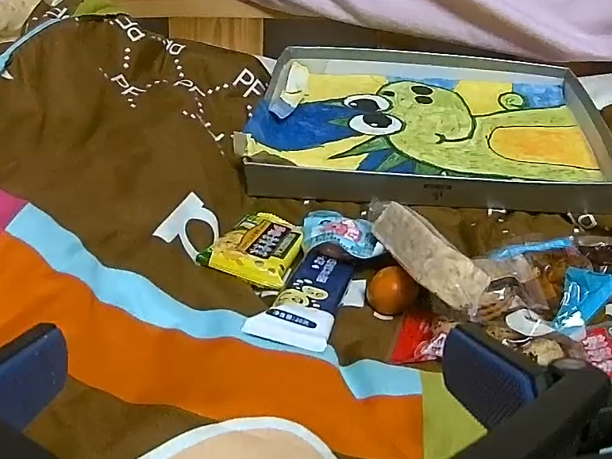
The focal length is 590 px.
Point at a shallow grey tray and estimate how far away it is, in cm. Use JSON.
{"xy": [434, 188], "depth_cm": 47.7}
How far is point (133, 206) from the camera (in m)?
0.385
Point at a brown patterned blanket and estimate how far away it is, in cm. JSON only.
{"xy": [93, 160], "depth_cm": 42.5}
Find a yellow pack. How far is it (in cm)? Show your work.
Pixel: (255, 252)
Edges: (225, 233), (293, 265)
Size in pixels = sqrt((293 - 225)**2 + (265 - 233)**2) = 75 px
Physical size ~ 5.2 cm
Distance from the camera = focal length * physical size / size in pixels = 590 * 5.2 / 75 = 40.9 cm
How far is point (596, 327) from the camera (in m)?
0.314
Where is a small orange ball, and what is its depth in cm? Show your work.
Pixel: (392, 289)
Edges: (374, 274), (407, 308)
Size in pixels = sqrt((407 - 374)**2 + (308 - 274)**2) = 47 px
Physical size ~ 3.1 cm
Distance from the camera = focal length * physical size / size in pixels = 590 * 3.1 / 47 = 38.9 cm
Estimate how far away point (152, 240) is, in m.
0.362
